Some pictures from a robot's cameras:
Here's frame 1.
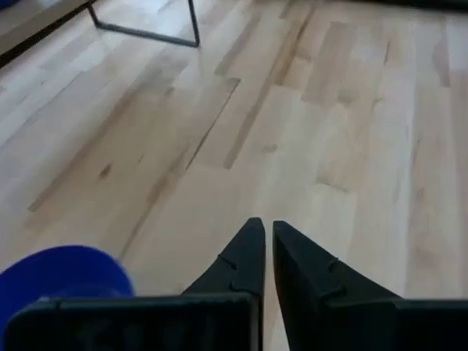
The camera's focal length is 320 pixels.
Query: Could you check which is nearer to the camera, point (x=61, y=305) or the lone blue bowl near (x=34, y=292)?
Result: point (x=61, y=305)
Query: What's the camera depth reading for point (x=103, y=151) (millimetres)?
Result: approximately 357 mm
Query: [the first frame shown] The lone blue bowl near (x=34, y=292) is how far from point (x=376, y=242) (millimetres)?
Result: approximately 286 mm
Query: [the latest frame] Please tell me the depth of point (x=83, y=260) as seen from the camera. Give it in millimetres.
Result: approximately 241 mm
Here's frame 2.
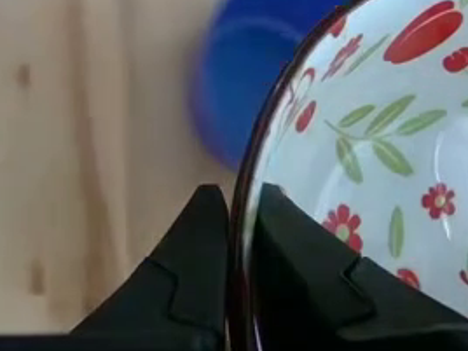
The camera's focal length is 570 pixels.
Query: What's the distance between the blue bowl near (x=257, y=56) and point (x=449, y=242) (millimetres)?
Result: approximately 194 mm
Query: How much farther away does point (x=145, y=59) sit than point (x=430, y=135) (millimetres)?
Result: approximately 143 mm
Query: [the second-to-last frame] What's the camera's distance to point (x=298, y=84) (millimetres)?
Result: approximately 431 mm
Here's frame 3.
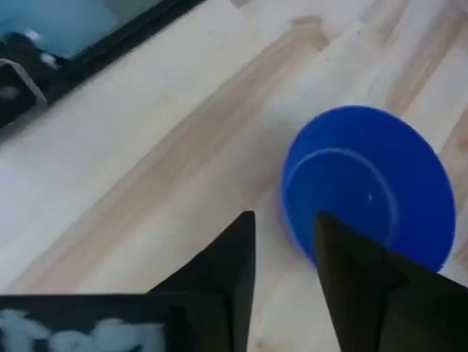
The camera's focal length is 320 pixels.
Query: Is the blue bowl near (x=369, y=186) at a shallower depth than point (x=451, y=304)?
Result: nope
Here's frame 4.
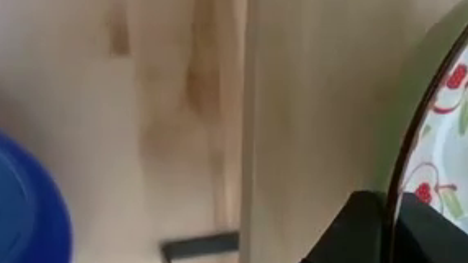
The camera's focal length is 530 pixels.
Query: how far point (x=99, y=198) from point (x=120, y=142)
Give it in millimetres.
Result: approximately 32 mm
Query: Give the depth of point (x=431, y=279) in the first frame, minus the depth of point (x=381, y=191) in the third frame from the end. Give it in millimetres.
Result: 111 mm
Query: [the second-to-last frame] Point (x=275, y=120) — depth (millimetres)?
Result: approximately 241 mm
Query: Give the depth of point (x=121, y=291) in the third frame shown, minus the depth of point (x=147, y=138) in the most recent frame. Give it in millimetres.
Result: -114 mm
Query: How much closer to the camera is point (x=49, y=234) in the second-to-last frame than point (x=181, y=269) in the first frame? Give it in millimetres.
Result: 77 mm
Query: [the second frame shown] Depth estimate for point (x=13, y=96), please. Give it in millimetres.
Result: approximately 395 mm
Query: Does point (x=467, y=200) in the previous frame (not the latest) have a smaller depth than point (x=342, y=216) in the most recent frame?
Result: nope
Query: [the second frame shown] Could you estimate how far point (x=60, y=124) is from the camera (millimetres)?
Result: approximately 411 mm
